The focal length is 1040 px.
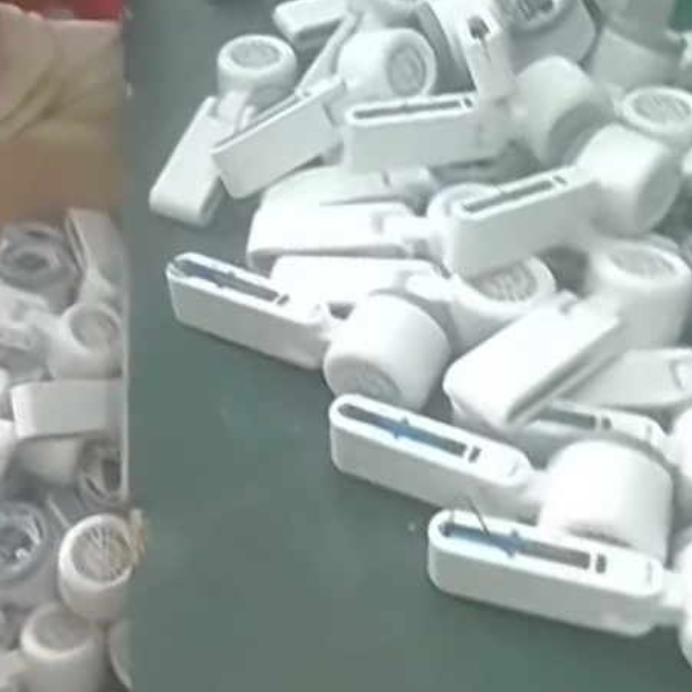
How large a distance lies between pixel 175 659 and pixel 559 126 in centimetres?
37.9

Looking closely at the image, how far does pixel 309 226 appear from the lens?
0.660 m

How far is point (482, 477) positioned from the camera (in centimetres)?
51.7

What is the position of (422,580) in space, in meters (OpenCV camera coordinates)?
(0.036, 0.111, 0.522)

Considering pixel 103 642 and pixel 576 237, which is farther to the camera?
pixel 103 642

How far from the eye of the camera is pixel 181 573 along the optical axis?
1.835ft

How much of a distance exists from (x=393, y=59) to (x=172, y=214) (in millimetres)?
182

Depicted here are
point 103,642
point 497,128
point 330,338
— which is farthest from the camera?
point 103,642

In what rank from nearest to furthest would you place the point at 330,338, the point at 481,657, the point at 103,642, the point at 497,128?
the point at 481,657
the point at 330,338
the point at 497,128
the point at 103,642

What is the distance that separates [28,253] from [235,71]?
0.249 metres

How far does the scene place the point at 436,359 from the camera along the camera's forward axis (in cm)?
57.6

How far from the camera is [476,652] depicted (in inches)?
19.70

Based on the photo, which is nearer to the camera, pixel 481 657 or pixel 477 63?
pixel 481 657

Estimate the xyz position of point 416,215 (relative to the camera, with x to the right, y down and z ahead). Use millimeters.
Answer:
(44, -83, 649)

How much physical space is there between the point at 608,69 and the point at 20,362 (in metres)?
0.495

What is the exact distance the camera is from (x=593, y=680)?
49.1 centimetres

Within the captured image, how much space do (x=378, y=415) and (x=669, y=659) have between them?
0.561ft

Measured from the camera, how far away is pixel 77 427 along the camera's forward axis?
0.740 meters

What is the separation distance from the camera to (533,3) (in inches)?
29.02

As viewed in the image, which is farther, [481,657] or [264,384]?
[264,384]

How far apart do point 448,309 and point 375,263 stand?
2.10 inches

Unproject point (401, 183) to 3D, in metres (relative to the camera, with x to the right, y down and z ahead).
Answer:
(0.035, -0.106, 0.668)

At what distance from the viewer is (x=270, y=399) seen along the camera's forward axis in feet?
1.968
